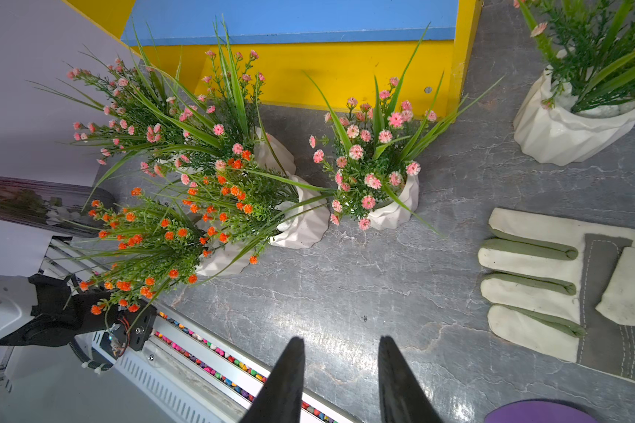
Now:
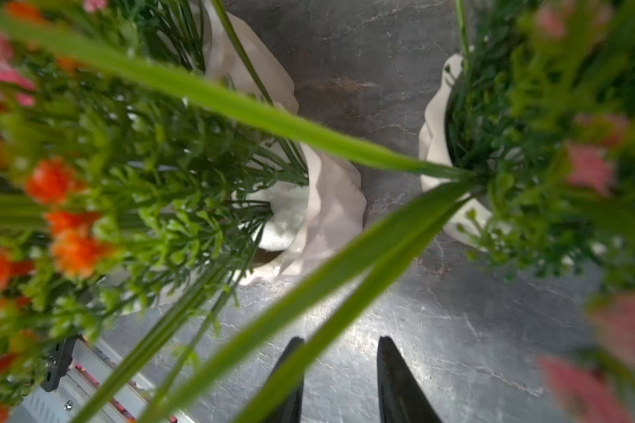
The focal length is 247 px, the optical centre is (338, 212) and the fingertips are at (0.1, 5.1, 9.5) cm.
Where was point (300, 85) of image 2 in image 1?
[296, 157]
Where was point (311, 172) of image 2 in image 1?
[300, 196]
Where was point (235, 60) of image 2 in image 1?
[268, 153]
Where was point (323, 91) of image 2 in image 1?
[308, 160]
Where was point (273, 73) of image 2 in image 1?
[284, 155]
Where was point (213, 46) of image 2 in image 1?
[260, 150]
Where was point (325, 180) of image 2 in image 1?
[305, 199]
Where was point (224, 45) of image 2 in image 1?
[265, 148]
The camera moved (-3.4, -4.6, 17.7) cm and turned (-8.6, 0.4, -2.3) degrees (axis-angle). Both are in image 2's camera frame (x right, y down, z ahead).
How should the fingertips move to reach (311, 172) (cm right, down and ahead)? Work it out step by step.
In image 1: (300, 196)
Lens distortion: small, but non-square pixels can throw off triangulation
Depth: about 11.5 cm
Right of the camera = (x - centre x) * depth / focal length = (311 - 338) * 11.5 / 247 = -1.3 cm
Down from the camera = (y - centre y) * depth / focal length = (172 - 212) * 11.5 / 247 = -1.9 cm
From the fingertips = (right, down, depth) - fingertips = (-1.3, -1.9, 11.5) - (0.1, 5.1, 9.5) = (-1.4, -7.0, 2.0) cm
If I closed now, would that point be between the fingertips? no
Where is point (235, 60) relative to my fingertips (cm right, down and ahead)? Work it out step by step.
In image 1: (268, 153)
Lens distortion: small
Without the rotation = (268, 153) rotated by (8.6, -0.4, 2.3) degrees = (266, 109)
Disparity in y = 109 - 60 = 49 px
Pixels from centre = 109 - 212 = -103 px
Depth = (focal length * move down - pixels from centre * move ahead) / disparity = (247 * (-4.6) - (-103) * 17.7) / 49 = (-1136.2 - (-1823.1)) / 49 = 686.9 / 49 = 14.0 cm
Right of the camera: about -5.8 cm
Down from the camera: about -8.1 cm
From the fingertips = (right, down, depth) - fingertips = (-5.8, -8.1, 14.0) - (0.1, 5.1, 9.5) = (-5.9, -13.2, 4.5) cm
If I closed now, would that point be between the fingertips? no
